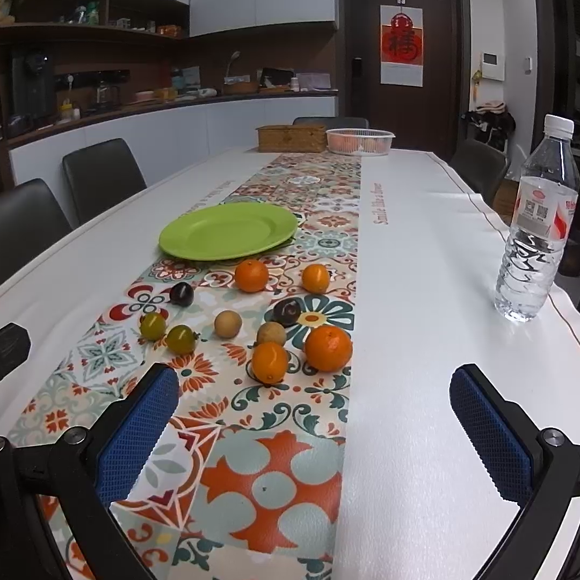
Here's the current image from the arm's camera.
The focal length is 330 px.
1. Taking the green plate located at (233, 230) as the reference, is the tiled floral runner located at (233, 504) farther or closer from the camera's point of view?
closer
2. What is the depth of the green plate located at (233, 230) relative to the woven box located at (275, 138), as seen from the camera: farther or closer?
closer
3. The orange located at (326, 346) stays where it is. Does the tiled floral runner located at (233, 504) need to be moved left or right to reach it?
right
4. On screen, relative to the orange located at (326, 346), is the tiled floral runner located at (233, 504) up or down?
down
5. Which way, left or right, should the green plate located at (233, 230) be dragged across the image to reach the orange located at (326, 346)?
right
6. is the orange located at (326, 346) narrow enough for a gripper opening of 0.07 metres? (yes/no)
yes
